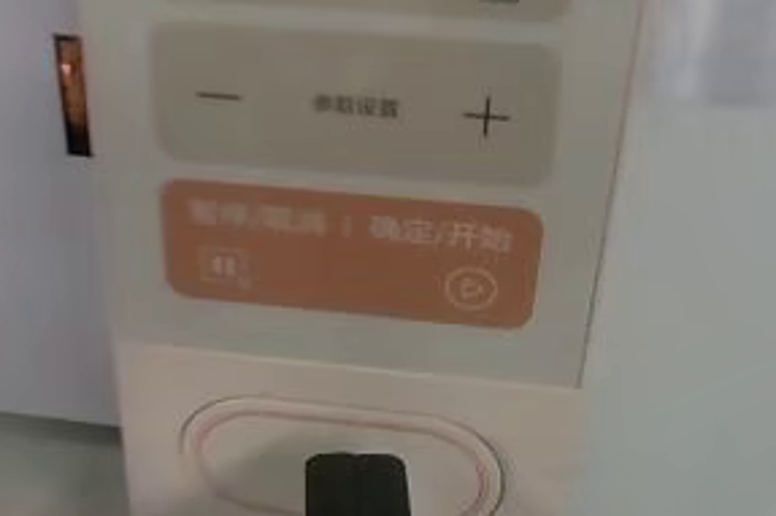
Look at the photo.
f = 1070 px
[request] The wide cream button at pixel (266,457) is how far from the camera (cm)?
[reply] 18.9 cm, roughly.
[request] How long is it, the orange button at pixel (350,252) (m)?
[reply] It measures roughly 0.058 m.
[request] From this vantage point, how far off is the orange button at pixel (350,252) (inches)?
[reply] 6.5 in, roughly.
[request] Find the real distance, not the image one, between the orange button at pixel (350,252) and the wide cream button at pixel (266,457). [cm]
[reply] They're about 4.9 cm apart.
